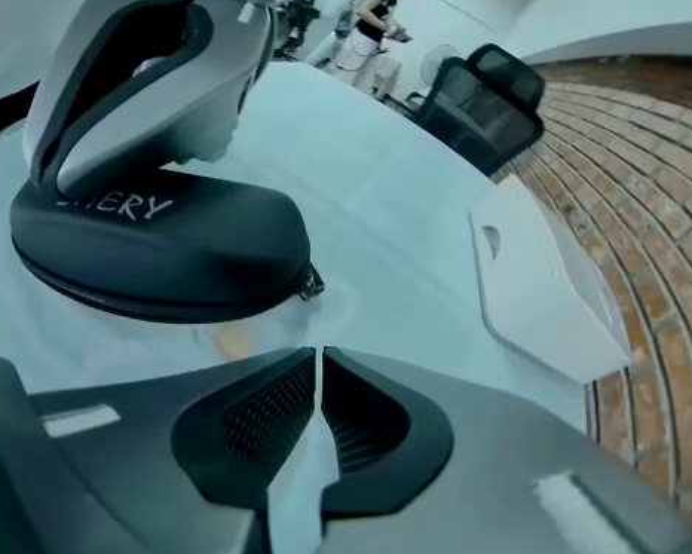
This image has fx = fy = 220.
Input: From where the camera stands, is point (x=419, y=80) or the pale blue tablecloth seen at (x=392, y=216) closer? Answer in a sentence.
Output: Of point (x=419, y=80) and the pale blue tablecloth seen at (x=392, y=216), the lower depth value goes to the pale blue tablecloth seen at (x=392, y=216).
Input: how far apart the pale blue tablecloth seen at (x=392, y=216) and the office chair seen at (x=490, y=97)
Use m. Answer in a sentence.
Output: The straight-line distance between the pale blue tablecloth seen at (x=392, y=216) and the office chair seen at (x=490, y=97) is 0.936 m.
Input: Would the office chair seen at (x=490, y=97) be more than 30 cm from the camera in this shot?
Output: Yes
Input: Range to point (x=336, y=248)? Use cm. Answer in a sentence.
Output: The depth of point (x=336, y=248) is 17.0 cm.
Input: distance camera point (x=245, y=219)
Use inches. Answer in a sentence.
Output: The depth of point (x=245, y=219) is 3.7 in.
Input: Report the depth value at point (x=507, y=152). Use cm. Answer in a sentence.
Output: Point (x=507, y=152) appears at a camera distance of 73.1 cm.
